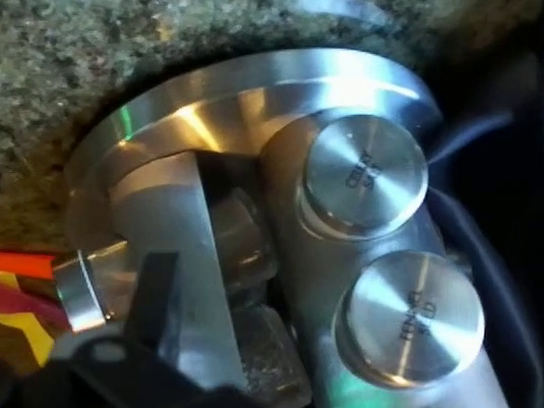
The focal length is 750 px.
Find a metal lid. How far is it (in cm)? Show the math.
Pixel: (413, 314)
Edge pixels: (382, 256), (443, 377)
Size in the image = sqrt((443 - 382)^2 + (377 - 256)^2) = 136 px
Real size ≈ 4.4 cm
Distance from the camera = focal length * real size / size in the image = 750 * 4.4 / 136 = 24.3 cm
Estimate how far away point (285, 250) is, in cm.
31.4
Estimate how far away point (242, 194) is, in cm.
32.9
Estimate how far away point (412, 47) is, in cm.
34.0
